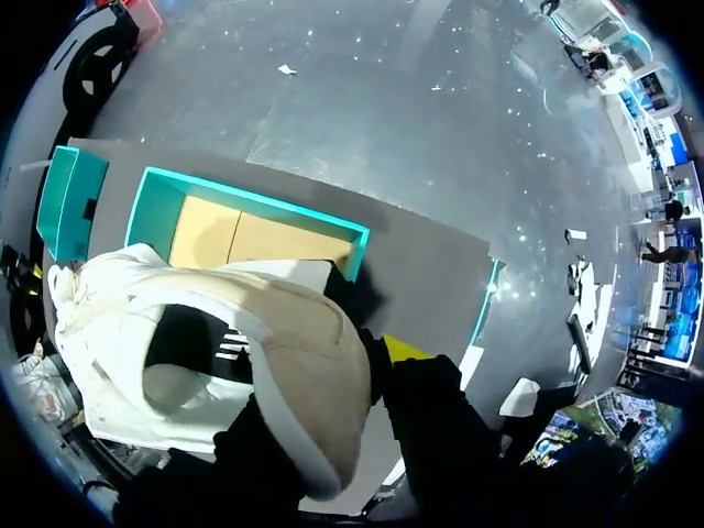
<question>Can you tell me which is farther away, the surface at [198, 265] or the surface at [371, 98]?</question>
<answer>The surface at [371, 98].</answer>
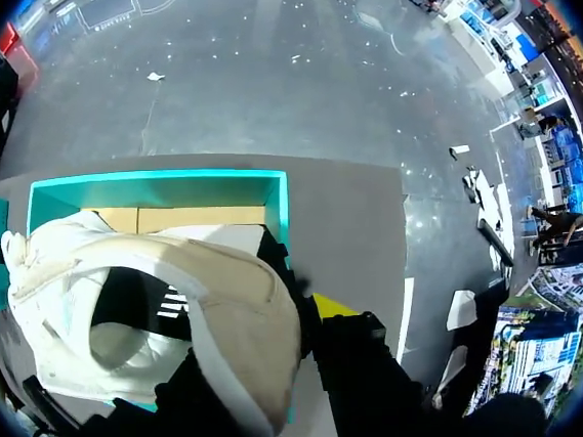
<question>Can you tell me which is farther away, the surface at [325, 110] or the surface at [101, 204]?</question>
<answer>The surface at [325, 110].</answer>
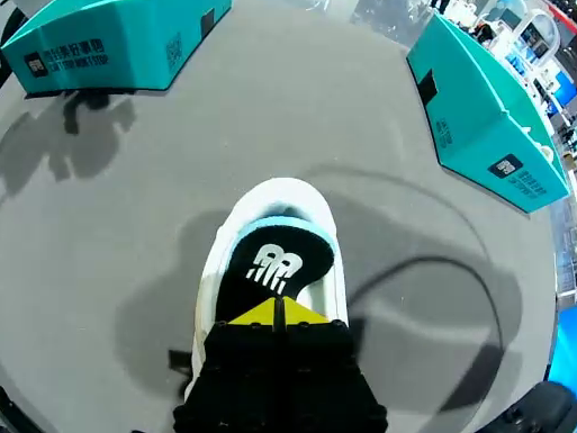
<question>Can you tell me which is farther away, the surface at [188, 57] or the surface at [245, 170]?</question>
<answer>The surface at [188, 57].</answer>
